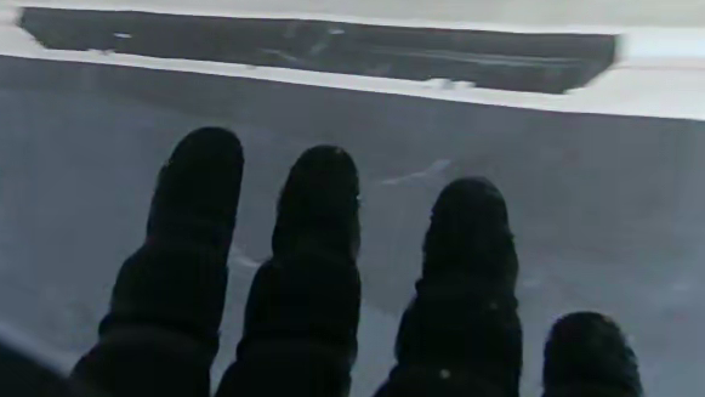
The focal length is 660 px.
- Give me the range from the camera to the surface at (x=80, y=260). Roughly is fine.
- about 60 cm
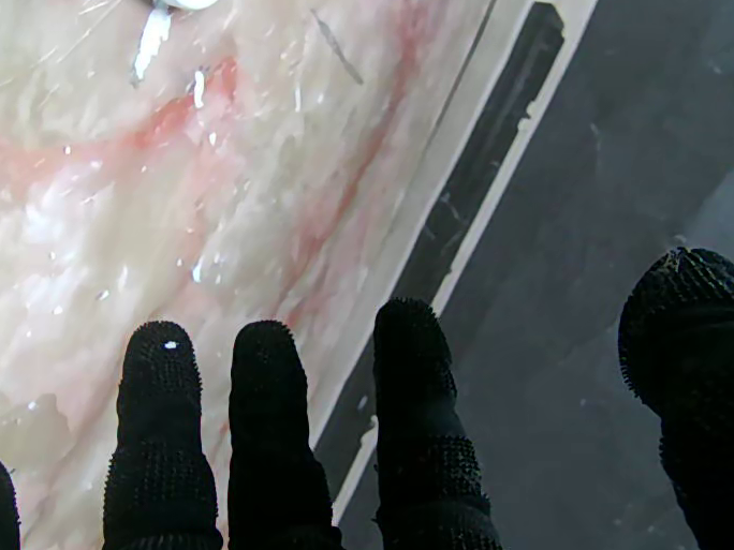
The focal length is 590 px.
- Give me the range from the camera to the surface at (x=217, y=250). Roughly is fine.
- about 32 cm
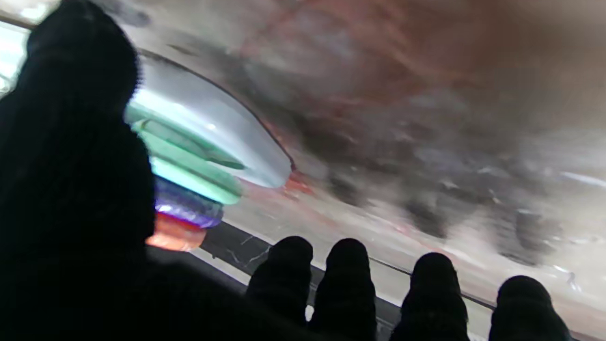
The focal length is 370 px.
- Give me the range from the camera to the surface at (x=397, y=93). Roughly is fine.
- about 8 cm
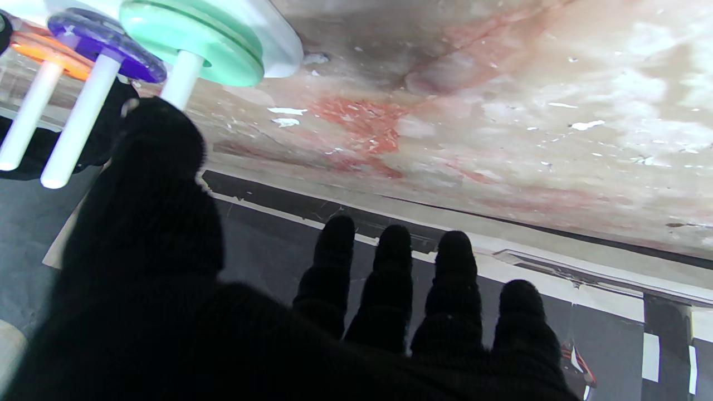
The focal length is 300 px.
- Give me the range from the camera to the surface at (x=611, y=167). Roughly is fine.
- about 21 cm
